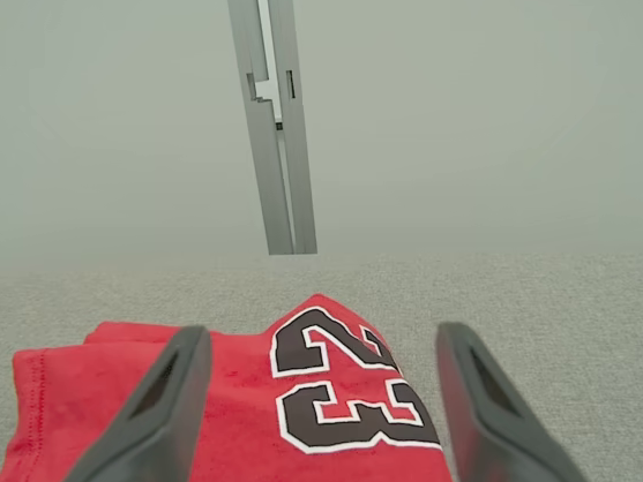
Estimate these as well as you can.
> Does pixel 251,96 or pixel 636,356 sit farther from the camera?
Pixel 251,96.
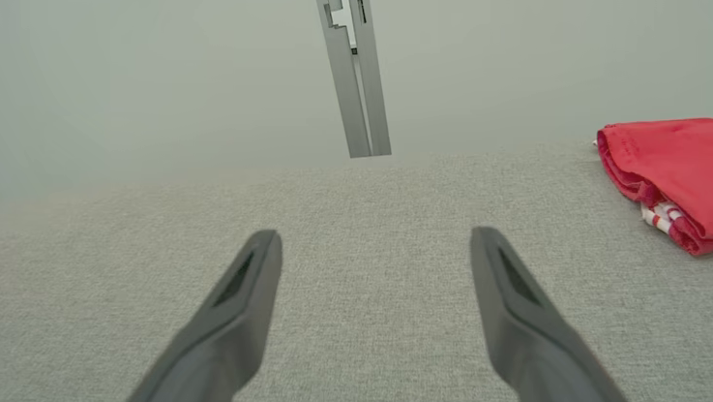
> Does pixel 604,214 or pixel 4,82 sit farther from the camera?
Pixel 4,82.
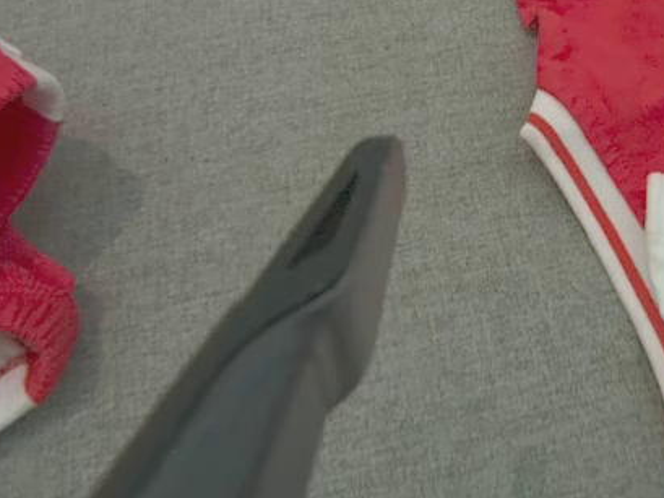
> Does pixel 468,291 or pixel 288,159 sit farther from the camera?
Pixel 288,159.
